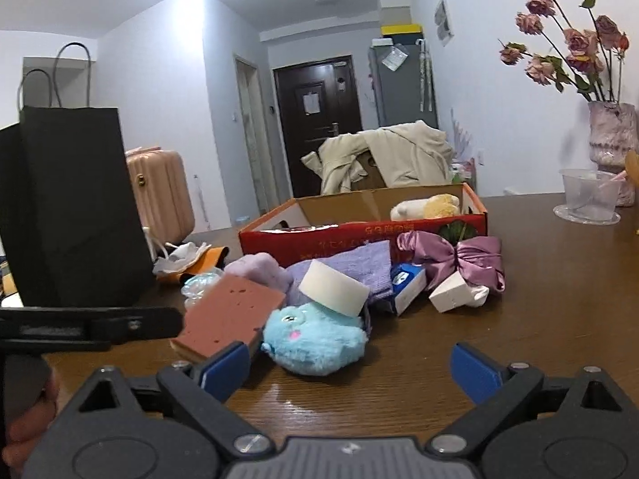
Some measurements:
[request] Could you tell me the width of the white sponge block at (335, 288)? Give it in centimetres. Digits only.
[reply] 3.1
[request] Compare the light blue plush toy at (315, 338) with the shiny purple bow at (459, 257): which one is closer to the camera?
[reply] light blue plush toy
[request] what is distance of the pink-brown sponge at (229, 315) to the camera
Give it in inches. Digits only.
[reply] 11.2
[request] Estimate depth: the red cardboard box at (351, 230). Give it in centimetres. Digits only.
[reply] 41.1
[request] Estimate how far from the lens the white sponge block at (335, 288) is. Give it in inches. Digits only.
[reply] 10.9
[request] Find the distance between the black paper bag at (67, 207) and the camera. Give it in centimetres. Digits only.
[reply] 31.4
